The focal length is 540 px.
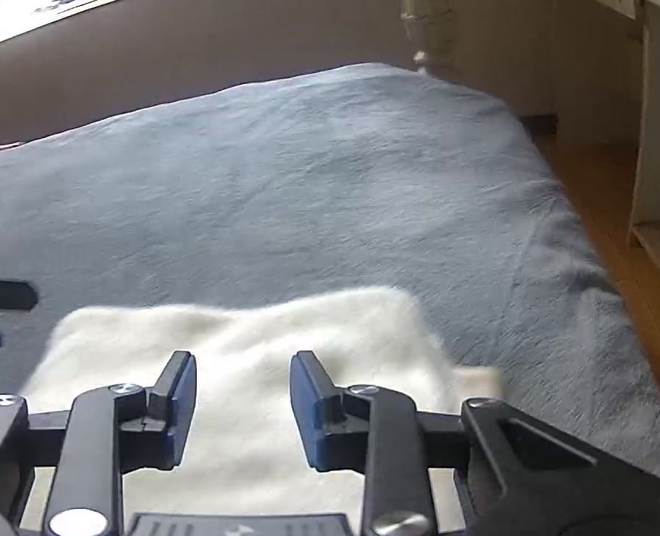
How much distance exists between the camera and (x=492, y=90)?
1.440 metres

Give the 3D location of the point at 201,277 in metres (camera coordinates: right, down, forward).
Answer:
(-0.103, 0.008, 0.432)

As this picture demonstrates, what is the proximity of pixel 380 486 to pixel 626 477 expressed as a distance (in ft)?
0.119

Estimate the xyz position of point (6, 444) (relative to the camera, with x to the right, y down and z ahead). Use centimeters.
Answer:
(-4.6, 2.7, 6.7)

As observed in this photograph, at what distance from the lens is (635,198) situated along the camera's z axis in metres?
1.087

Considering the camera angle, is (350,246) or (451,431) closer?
(451,431)

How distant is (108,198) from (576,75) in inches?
50.69

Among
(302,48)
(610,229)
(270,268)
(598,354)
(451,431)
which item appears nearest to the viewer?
(451,431)

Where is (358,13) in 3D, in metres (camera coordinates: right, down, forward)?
(0.095, -0.672, 1.347)

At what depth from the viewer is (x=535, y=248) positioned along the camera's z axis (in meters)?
0.417

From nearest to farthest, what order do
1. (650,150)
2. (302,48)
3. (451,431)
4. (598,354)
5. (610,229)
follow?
(451,431), (598,354), (650,150), (610,229), (302,48)

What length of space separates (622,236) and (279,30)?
1.031m

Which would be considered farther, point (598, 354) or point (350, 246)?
point (350, 246)

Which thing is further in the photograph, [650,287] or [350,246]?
[650,287]

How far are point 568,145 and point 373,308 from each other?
4.699 ft

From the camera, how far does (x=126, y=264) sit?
1.530 ft

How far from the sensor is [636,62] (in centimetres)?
125.2

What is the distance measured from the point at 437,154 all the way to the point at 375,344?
0.346 metres

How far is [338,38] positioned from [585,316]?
1234mm

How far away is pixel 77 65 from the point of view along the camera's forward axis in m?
1.454

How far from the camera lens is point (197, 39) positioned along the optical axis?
4.646 feet

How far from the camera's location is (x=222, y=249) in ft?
1.506

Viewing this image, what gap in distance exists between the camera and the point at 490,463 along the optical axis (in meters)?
0.074
